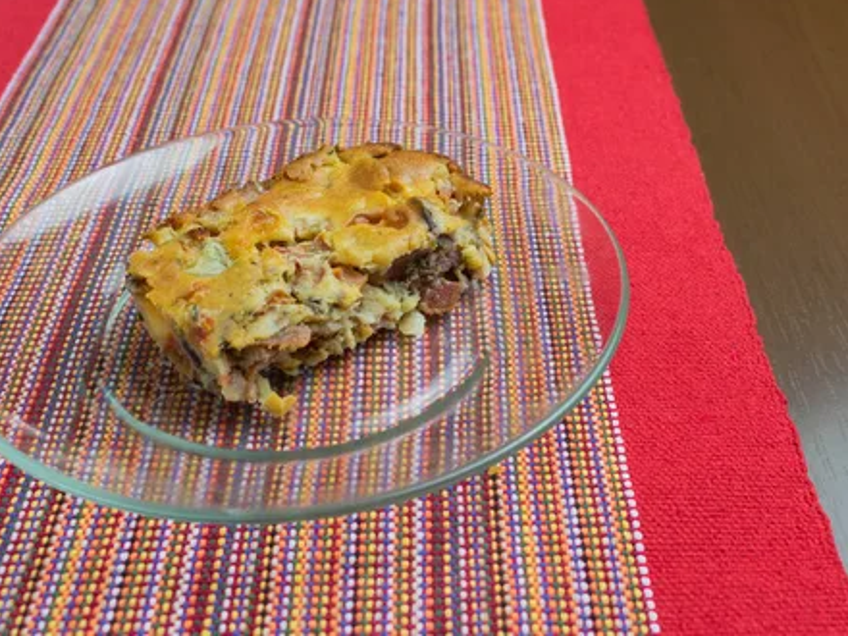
How far is the clear glass plate at 344,417 from where the picture was taken? -> 0.393 m
How far is the melted cheese crust from where the picture was taken? -> 0.410 m
How far is the spot at pixel 155,424 from where the picture was taken? -> 0.387 m
